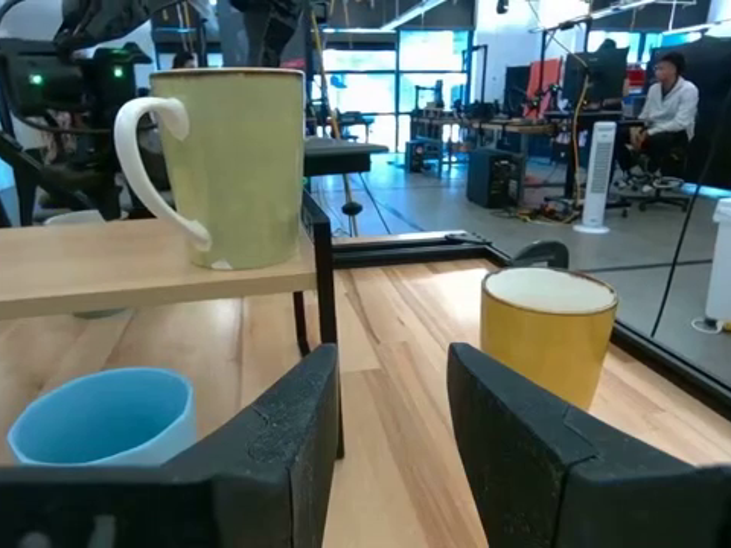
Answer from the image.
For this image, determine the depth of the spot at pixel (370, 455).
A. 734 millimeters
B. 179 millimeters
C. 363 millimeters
C. 363 millimeters

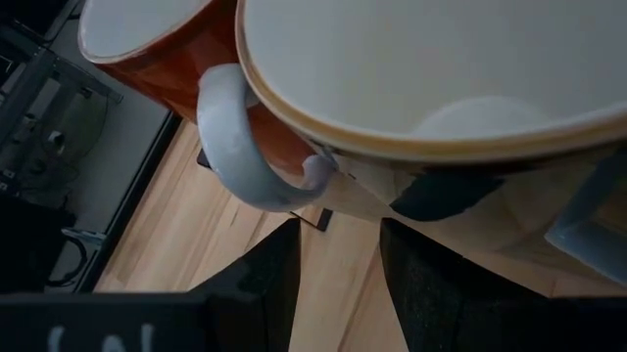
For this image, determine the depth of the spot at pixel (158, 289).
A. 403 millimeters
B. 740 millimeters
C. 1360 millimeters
A. 403 millimeters

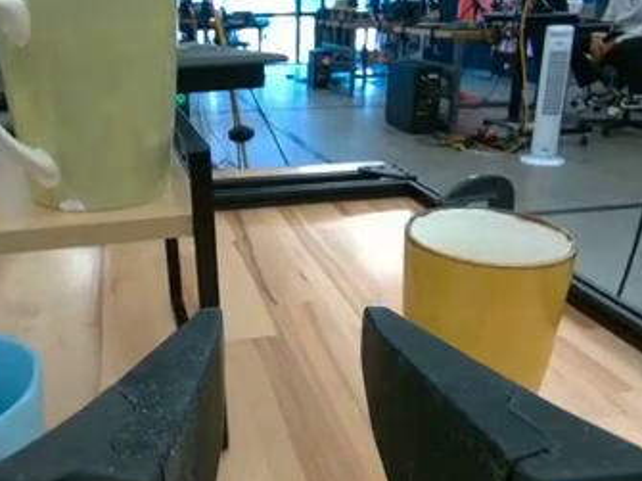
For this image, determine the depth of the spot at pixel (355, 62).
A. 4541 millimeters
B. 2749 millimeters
A. 4541 millimeters

